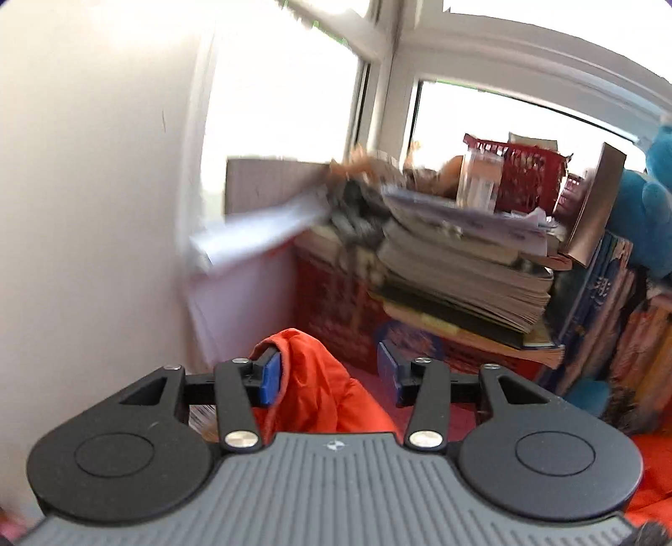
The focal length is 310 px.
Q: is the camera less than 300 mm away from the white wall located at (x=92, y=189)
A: Yes.
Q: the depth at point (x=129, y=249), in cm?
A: 24 cm.
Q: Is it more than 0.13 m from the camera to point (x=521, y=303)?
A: Yes.
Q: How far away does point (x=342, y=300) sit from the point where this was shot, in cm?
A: 45 cm.
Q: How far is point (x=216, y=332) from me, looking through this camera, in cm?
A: 35 cm.
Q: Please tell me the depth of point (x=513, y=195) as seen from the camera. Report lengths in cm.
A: 34 cm.
